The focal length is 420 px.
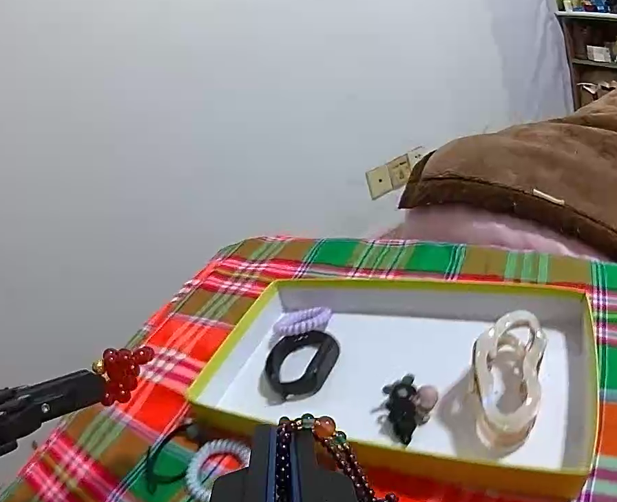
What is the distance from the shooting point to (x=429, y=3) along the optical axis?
123.3 cm

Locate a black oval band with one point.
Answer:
(303,361)

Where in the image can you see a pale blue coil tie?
(211, 465)

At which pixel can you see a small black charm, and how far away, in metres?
[401, 403], 0.255 metres

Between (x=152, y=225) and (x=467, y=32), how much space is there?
1.289m

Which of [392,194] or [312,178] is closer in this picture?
[312,178]

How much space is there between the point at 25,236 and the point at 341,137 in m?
0.858

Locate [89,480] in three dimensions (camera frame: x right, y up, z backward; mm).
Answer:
(-185, -187, -284)

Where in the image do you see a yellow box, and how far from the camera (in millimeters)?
(580, 476), 158 millimeters

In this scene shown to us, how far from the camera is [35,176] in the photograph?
2.539 ft

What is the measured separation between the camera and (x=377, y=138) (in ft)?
4.103

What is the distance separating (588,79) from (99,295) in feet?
7.848

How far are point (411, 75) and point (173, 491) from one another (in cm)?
132.4

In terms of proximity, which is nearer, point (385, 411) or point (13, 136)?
point (385, 411)

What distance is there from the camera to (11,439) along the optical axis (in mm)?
149

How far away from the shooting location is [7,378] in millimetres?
818

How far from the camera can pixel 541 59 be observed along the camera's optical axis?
1.628 m

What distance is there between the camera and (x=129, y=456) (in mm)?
298

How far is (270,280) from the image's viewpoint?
471 mm

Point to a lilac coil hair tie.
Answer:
(301, 320)

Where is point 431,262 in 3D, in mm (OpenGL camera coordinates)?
(121, -8, -408)

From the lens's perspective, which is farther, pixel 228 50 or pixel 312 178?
pixel 312 178
